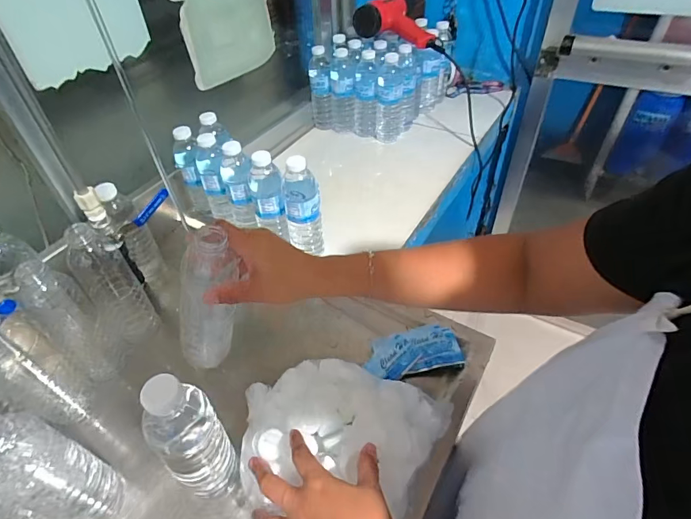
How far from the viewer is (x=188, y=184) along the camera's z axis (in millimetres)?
747

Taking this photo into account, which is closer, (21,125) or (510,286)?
(510,286)

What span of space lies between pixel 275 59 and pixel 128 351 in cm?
79.9

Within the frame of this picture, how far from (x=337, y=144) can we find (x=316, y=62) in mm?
204

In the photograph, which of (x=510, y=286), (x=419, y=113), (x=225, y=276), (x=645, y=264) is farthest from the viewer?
(x=419, y=113)

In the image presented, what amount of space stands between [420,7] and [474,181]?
517 millimetres

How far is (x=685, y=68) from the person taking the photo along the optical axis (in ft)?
3.020

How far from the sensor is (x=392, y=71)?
3.038 feet

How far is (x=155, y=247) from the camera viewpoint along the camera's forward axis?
69.3cm

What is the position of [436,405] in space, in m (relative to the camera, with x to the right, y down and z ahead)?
(0.105, 0.169, 0.483)

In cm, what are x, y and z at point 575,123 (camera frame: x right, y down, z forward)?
(117.2, -69.8, 211.2)

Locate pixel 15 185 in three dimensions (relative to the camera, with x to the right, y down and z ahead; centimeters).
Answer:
(-50.4, -11.2, 58.0)

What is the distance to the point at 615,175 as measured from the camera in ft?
6.901

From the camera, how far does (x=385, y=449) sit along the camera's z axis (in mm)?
413

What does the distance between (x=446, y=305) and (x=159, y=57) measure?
0.907 meters

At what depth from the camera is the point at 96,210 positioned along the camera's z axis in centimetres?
53.1

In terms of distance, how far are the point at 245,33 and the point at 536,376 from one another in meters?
0.798

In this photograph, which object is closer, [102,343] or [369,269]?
[369,269]

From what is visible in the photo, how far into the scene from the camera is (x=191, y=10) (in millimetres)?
666

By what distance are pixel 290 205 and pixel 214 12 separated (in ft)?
1.307

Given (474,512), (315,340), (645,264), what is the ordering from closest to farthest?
(645,264) → (474,512) → (315,340)

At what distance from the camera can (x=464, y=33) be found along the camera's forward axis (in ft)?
3.707

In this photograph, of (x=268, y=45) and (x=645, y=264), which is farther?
(x=268, y=45)
